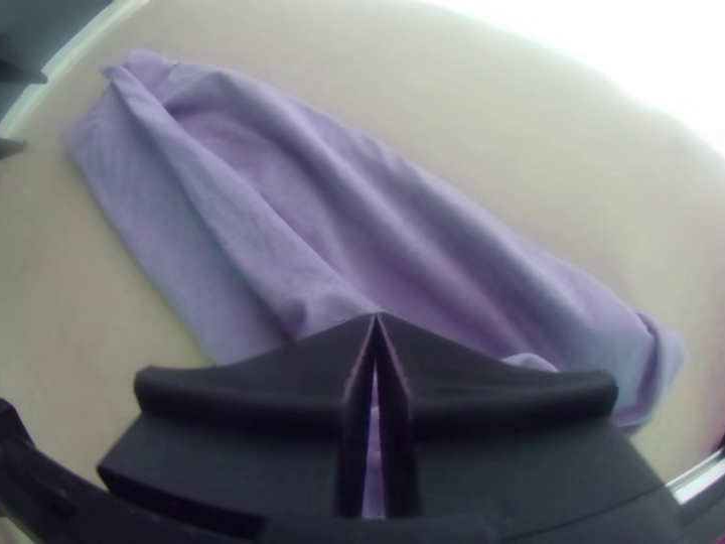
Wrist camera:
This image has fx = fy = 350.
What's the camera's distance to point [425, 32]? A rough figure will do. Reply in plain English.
I'd say 0.26 meters.
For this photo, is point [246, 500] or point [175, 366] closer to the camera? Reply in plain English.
Should be point [246, 500].
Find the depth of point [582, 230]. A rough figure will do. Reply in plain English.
Point [582, 230] sits about 0.18 meters away.
